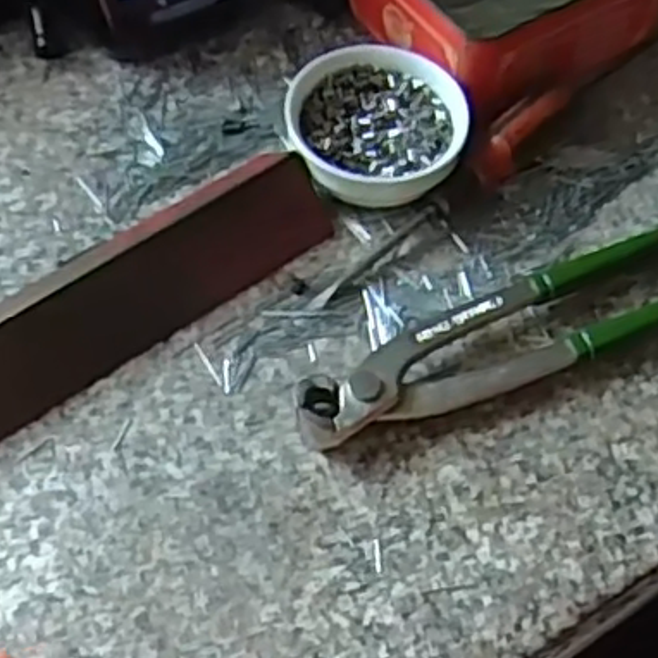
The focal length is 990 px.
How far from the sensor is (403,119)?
1.351ft

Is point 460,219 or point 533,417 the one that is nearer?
point 533,417

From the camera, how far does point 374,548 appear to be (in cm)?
33.1

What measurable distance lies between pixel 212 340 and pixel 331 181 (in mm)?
80

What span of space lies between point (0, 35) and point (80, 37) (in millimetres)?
37

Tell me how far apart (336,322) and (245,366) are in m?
0.04

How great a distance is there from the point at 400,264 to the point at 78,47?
0.18 meters

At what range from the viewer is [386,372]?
347mm

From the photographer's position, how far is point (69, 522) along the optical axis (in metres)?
0.33

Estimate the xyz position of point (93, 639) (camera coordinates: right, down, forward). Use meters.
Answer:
(-0.074, 0.099, 0.313)

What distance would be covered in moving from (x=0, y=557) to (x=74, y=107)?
202 mm

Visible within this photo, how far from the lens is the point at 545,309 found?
0.39 m

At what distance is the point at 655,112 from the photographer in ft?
1.45

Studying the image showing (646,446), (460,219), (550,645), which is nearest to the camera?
(550,645)

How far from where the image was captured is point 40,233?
399mm

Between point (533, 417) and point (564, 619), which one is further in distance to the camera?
point (533, 417)

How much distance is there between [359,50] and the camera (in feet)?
1.37

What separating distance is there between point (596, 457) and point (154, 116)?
0.23 metres

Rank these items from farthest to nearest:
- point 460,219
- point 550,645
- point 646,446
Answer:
1. point 460,219
2. point 646,446
3. point 550,645

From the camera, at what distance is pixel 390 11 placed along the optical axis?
436 mm

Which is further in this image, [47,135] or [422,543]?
[47,135]

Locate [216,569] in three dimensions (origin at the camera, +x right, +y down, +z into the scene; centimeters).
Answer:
(-3.7, 7.9, 32.6)

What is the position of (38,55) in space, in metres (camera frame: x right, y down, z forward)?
(-0.128, -0.120, 0.447)
